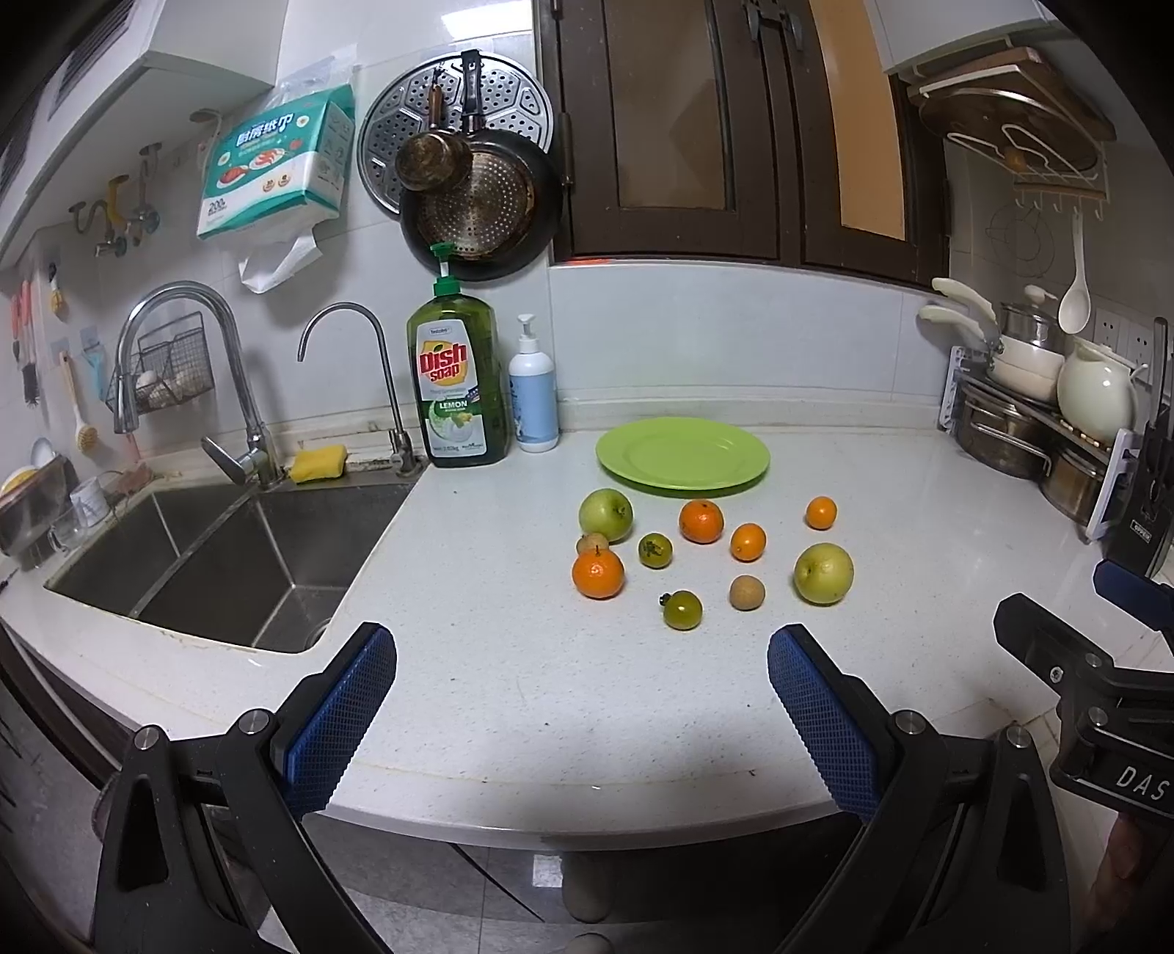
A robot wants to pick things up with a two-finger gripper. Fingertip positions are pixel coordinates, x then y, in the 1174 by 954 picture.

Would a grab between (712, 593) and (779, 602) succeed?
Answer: Yes

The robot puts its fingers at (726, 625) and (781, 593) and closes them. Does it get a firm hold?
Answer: No

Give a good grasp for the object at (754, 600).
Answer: [[716, 615], [773, 586]]

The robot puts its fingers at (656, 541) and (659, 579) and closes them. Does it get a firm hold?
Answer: Yes

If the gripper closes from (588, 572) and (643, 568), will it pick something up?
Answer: No

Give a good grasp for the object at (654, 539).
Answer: [[624, 564], [685, 553]]

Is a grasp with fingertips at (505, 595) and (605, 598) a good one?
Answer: No

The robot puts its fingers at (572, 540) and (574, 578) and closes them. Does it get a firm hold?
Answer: No

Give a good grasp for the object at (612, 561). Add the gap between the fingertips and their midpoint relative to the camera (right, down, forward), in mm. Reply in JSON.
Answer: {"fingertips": [[550, 580], [647, 583]], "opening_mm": 79, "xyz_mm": [14, 68, 359]}

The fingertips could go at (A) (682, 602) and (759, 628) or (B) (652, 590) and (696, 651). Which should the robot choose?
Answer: B

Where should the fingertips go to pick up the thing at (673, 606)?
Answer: [[641, 604], [720, 628]]

